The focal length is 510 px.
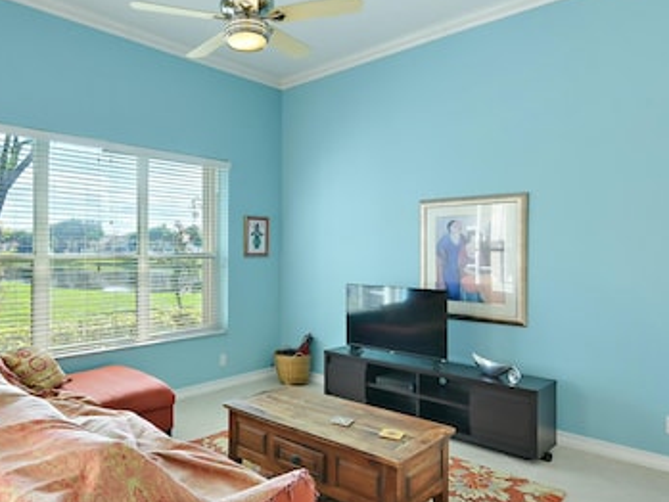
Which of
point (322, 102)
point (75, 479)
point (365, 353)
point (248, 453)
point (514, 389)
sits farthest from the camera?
point (322, 102)

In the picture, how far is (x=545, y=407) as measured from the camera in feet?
11.9

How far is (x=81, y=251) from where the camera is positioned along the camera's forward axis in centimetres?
378

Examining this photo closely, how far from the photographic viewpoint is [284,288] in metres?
5.52

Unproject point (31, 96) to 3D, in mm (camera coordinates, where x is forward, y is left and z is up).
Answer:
(3396, 2215, 1129)

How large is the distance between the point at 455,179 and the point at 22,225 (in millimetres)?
3420

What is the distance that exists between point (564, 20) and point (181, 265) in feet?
11.7

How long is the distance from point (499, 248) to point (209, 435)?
261 cm

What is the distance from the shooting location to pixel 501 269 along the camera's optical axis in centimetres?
415

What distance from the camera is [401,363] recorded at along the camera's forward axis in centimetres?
410

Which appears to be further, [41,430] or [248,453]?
[248,453]

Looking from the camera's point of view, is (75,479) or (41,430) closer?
(75,479)

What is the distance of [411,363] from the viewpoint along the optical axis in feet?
13.4

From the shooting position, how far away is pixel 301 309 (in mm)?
5372

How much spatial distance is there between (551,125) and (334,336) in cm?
258

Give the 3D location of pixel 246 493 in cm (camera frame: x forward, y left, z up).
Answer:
(153, 28, -75)

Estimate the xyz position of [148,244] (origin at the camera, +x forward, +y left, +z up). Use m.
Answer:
(4.30, 1.67, 0.06)

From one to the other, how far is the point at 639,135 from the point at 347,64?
8.12 ft

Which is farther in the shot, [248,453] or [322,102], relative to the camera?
[322,102]

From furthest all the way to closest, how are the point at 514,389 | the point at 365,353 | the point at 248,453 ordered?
the point at 365,353
the point at 514,389
the point at 248,453

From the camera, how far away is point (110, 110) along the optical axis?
392 centimetres

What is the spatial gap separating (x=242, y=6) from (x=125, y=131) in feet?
6.75

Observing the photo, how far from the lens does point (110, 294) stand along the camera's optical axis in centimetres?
399
